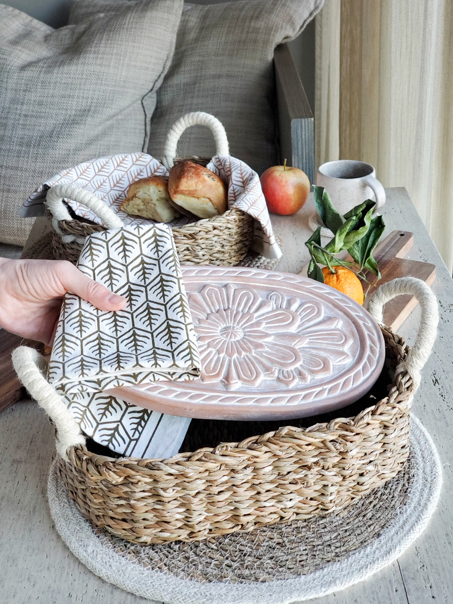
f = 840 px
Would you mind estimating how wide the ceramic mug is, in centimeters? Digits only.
10.1
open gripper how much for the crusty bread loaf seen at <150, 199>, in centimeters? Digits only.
7.5
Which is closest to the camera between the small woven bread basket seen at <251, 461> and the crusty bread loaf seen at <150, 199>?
small woven bread basket
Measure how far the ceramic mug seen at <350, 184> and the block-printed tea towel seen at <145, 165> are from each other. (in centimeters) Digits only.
29.7
